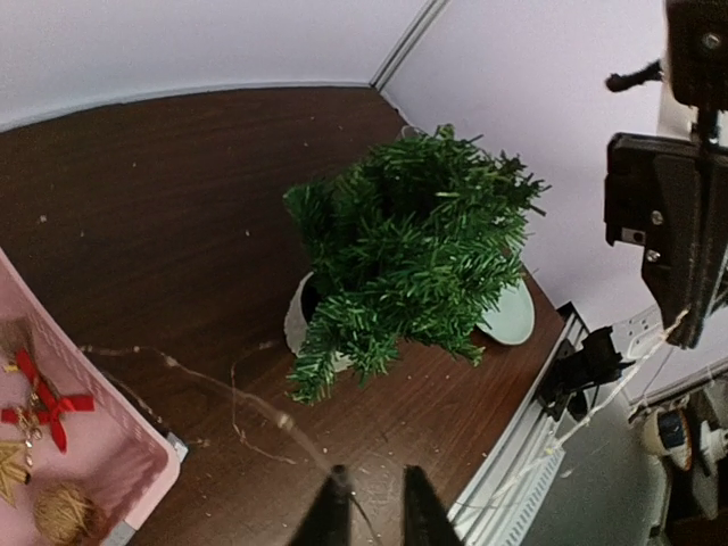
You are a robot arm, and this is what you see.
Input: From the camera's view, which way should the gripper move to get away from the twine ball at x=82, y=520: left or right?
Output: right
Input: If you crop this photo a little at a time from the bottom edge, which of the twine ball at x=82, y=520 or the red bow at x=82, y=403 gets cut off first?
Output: the twine ball
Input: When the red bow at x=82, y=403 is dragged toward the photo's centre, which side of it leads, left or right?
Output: right
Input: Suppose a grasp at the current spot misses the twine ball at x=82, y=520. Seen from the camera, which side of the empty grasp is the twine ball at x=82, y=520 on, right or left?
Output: left
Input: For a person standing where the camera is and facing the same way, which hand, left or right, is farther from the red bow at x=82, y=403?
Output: right
